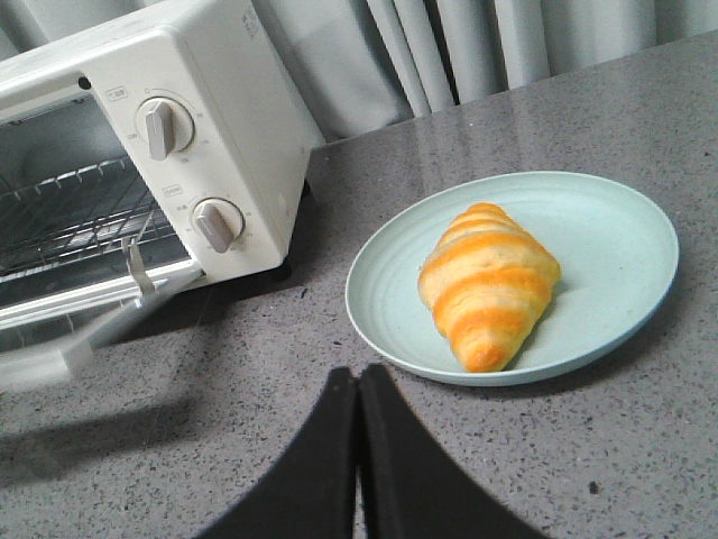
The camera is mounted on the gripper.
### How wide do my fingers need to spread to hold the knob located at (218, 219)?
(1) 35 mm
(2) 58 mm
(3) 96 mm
1

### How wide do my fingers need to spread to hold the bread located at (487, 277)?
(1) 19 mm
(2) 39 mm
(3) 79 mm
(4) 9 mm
3

